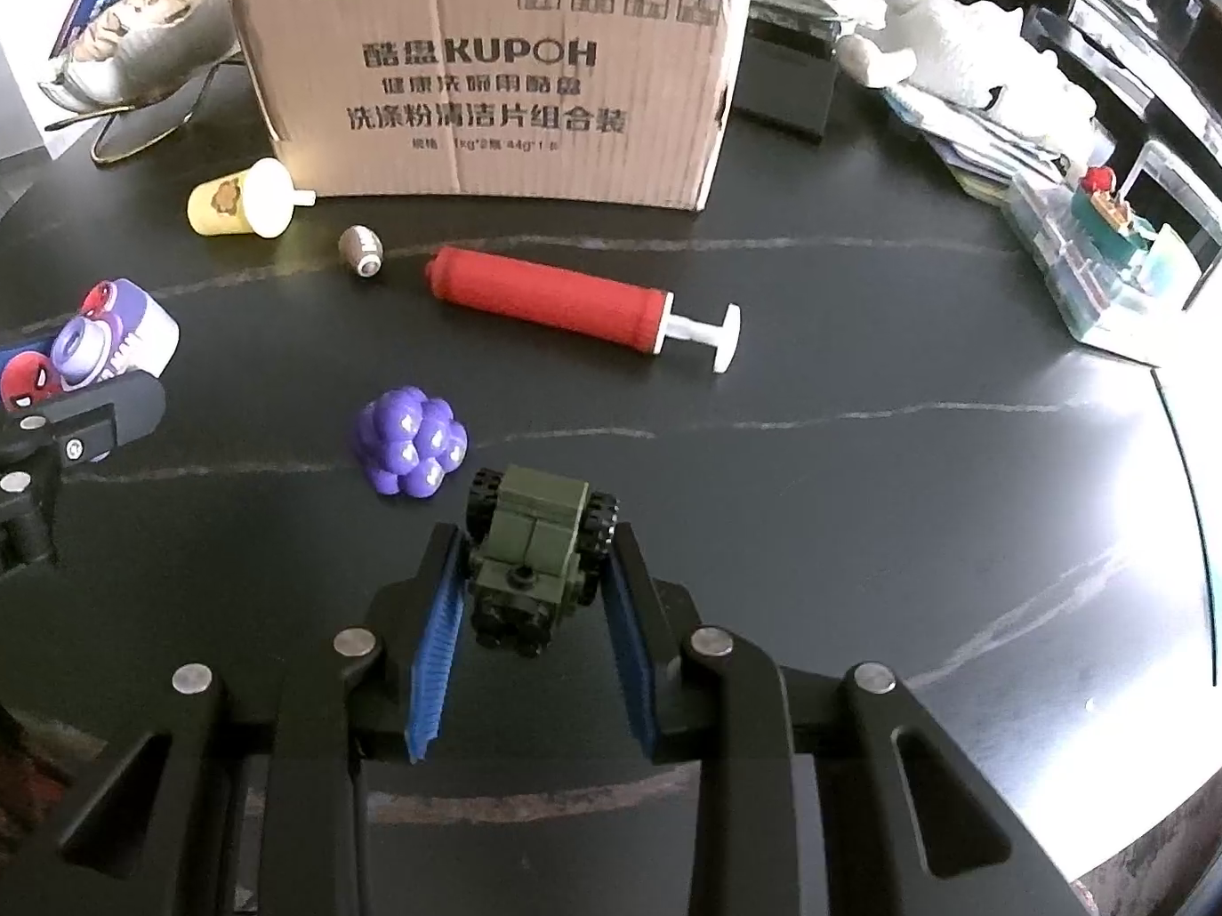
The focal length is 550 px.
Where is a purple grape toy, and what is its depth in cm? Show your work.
Location: (411, 440)
Opposite edges: (379, 397), (438, 488)
Apparent span = sqrt((438 - 379)**2 + (488 - 397)**2) = 108 px
Actual span ~ 3.7 cm
Distance = focal length * actual span / apparent span = 550 * 3.7 / 108 = 18.8 cm
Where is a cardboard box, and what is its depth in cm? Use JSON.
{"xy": [490, 43], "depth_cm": 20.0}
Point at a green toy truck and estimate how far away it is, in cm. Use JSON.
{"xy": [539, 533], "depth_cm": 9.9}
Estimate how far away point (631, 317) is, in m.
0.206
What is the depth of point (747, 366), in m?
0.218
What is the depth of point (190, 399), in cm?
21.3
